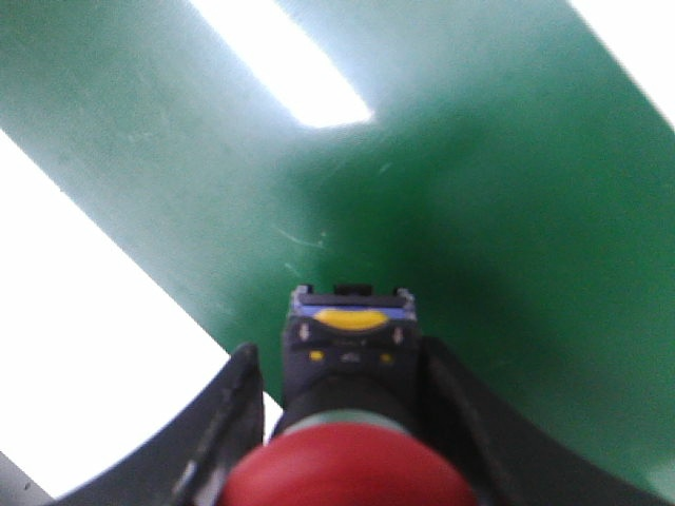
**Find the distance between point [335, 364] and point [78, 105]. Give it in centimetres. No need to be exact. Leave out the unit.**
12

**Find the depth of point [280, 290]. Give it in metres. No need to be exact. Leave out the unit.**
0.17

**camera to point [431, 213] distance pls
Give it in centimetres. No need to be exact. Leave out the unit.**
17

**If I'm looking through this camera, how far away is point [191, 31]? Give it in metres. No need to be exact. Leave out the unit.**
0.16

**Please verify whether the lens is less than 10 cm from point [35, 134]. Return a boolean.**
False

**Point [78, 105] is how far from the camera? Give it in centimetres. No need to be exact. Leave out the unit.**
17

